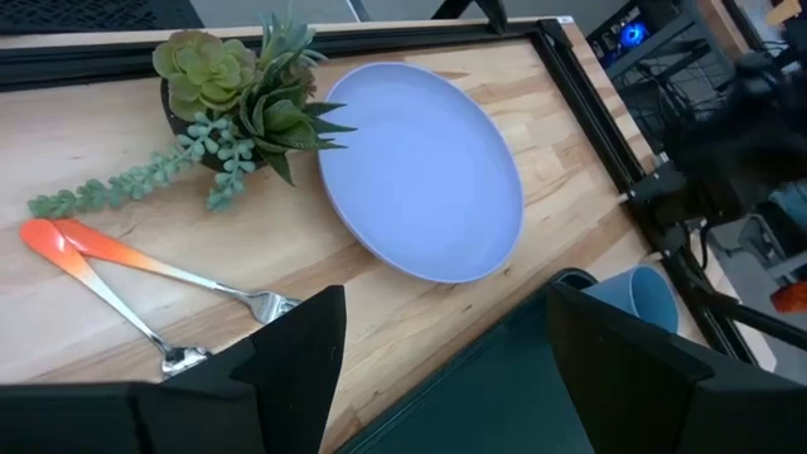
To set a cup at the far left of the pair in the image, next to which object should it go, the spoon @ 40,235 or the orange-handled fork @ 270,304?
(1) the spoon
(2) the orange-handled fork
1
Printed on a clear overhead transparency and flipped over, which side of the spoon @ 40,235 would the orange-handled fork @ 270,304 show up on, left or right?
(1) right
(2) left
2
